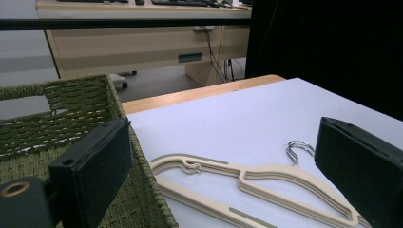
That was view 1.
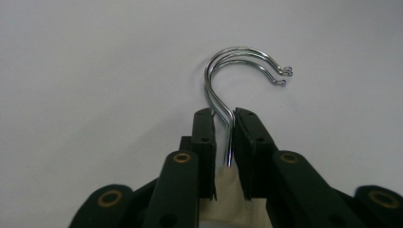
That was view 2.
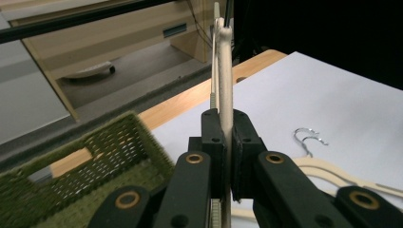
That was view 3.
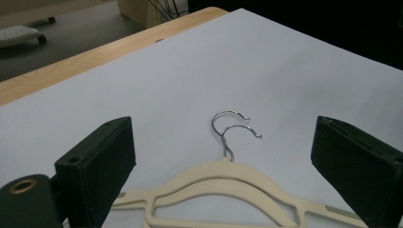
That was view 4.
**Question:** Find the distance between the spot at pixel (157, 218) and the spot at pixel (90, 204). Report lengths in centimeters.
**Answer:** 15.9 cm

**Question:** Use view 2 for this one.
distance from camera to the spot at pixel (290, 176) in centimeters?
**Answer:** 6.1 cm

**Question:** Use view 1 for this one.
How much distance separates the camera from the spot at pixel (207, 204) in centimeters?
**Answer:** 27.0 cm

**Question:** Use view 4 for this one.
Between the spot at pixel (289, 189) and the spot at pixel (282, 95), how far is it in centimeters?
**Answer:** 15.5 cm

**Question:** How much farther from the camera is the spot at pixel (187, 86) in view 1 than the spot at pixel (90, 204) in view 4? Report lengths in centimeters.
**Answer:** 201.5 cm

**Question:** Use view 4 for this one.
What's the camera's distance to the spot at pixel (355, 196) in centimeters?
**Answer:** 7.0 cm

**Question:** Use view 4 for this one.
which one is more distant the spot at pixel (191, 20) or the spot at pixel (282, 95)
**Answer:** the spot at pixel (191, 20)

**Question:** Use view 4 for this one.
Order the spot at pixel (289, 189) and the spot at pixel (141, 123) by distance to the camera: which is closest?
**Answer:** the spot at pixel (289, 189)

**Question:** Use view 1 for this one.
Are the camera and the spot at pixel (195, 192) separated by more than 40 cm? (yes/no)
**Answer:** no

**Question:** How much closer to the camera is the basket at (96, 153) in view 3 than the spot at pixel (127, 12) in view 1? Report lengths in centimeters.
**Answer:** 87.2 cm

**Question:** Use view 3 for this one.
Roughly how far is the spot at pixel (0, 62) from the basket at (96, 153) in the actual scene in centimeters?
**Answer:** 110.7 cm

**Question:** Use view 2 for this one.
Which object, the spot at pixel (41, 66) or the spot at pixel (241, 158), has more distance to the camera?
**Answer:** the spot at pixel (41, 66)

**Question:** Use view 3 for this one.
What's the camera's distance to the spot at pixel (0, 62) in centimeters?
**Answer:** 101.4 cm

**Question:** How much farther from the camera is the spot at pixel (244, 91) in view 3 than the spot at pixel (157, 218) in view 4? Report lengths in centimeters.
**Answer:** 37.3 cm

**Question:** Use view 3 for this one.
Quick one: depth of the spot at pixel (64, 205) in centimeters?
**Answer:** 34.9 cm

